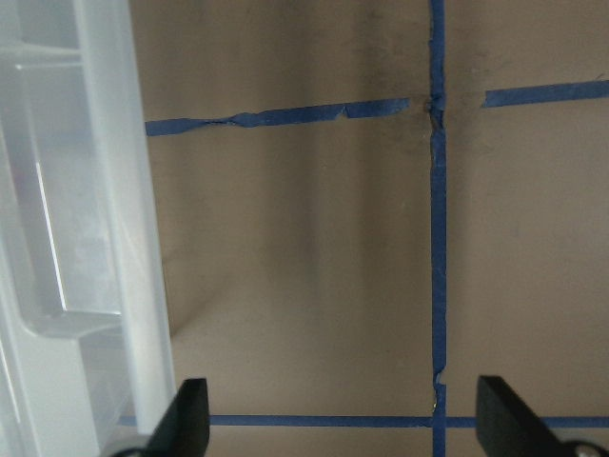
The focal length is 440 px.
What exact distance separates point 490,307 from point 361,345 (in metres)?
0.098

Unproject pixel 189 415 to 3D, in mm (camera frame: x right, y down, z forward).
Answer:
(-34, 54, 124)

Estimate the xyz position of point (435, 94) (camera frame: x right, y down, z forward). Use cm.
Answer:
(8.0, -8.3, 28.0)

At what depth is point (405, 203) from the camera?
30.1 cm

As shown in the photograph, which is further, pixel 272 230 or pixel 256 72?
pixel 272 230

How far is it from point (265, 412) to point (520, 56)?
320 mm

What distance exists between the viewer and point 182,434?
0.116 meters

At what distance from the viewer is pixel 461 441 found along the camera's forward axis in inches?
13.67

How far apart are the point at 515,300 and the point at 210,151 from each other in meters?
0.239

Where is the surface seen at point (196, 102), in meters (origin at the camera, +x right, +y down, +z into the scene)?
(-0.078, -0.084, 0.300)

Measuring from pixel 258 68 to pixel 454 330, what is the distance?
23.1cm

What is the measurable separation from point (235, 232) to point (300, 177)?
64mm

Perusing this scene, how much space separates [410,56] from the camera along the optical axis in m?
0.276

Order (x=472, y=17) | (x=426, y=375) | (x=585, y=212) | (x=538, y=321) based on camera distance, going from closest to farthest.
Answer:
(x=472, y=17) < (x=585, y=212) < (x=538, y=321) < (x=426, y=375)

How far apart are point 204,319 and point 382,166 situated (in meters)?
0.180

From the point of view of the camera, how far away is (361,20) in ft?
0.897

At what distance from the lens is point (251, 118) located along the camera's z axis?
0.978 ft

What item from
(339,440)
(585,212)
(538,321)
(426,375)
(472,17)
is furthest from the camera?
(339,440)

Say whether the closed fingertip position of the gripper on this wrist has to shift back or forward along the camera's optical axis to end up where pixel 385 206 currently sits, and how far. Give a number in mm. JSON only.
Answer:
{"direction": "forward", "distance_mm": 144}

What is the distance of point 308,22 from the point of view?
27.8cm

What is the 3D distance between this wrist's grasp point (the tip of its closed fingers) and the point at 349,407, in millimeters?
210

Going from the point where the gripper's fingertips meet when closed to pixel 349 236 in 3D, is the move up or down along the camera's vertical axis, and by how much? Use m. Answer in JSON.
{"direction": "up", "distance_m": 0.052}

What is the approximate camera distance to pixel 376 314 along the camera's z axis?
0.326 m

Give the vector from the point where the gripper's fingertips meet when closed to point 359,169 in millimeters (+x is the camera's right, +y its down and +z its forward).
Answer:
(22, -98, 139)

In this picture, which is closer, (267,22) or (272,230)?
(267,22)

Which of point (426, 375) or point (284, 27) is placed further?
point (426, 375)

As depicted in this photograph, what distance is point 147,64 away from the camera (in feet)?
0.974
